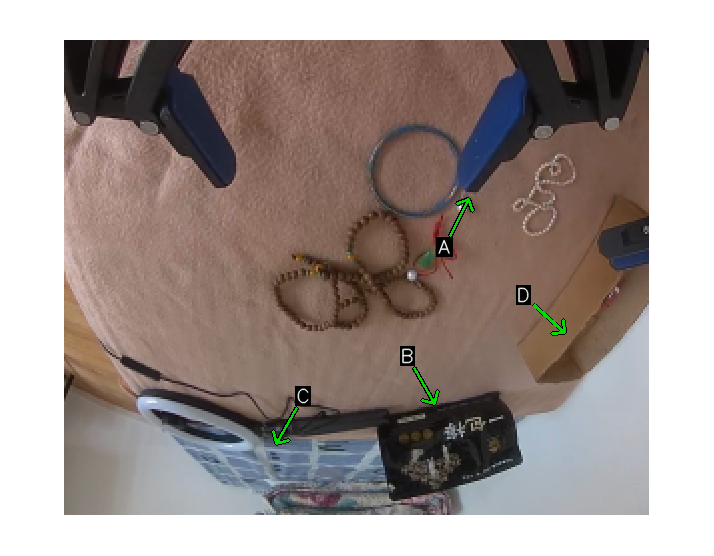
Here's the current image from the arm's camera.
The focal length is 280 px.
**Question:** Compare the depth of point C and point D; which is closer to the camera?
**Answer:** Point D.

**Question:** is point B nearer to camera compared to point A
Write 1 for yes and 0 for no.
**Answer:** 0

